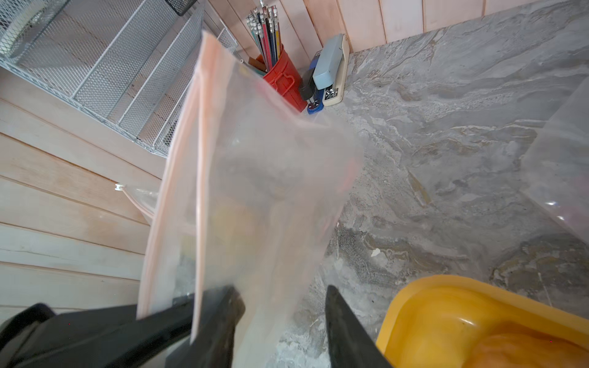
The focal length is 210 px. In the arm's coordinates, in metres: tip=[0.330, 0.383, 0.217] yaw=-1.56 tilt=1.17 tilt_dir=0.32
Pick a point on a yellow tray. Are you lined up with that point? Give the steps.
Yellow tray: at (446, 311)
Going straight down, the gripper lands at: (387, 320)
Offset right in the picture ≈ 0.058 m
Offset up in the picture ≈ 0.005 m
Picture right, in the arm's axes = (cos(yaw), sin(yaw)) = (cos(-1.56), sin(-1.56)) = (0.011, -1.000)
Picture up, in the arm's axes = (-sin(yaw), cos(yaw)) = (1.000, 0.011)
Move = offset right × picture right + offset up × picture up = 0.058 × (0.011, -1.000) + 0.005 × (1.000, 0.011) = (0.006, -0.058) m
Target = tip + move = (0.330, 0.383) + (0.006, -0.058) = (0.336, 0.325) m
Distance to move = √(0.006² + (-0.058)²) = 0.058 m
Lined up (within 0.02 m)? 0.058 ≥ 0.02, so no
